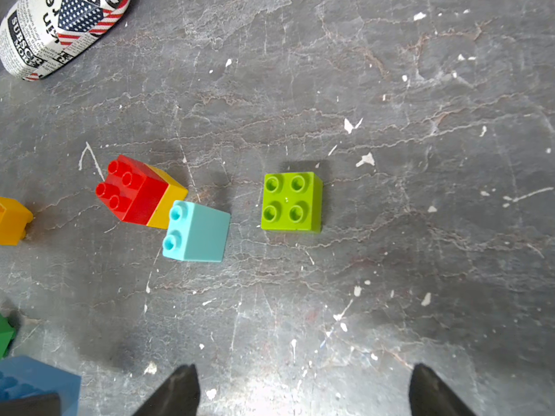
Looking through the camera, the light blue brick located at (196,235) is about 7 inches away.
